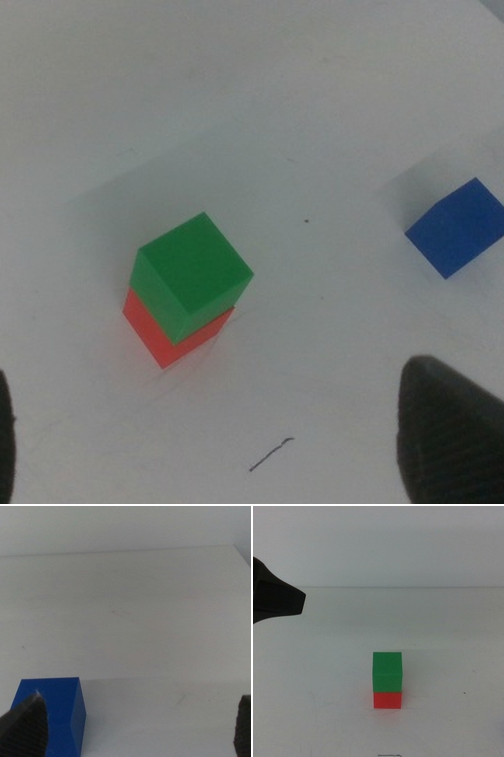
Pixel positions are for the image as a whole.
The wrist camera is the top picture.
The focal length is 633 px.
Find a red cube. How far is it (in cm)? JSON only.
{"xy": [160, 332], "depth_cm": 40.6}
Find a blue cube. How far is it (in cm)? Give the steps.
Location: (460, 228)
Opposite edges: (439, 199), (480, 253)
Size in the image = sqrt((480 - 439)^2 + (253 - 199)^2) = 68 px
True size: about 5.2 cm
Depth = focal length * true size / size in the image = 633 * 5.2 / 68 = 48.4 cm
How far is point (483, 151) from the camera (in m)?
0.607
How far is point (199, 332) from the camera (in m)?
0.405
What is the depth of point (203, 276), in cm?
35.4
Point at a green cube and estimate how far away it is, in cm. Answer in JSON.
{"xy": [192, 270], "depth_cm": 35.5}
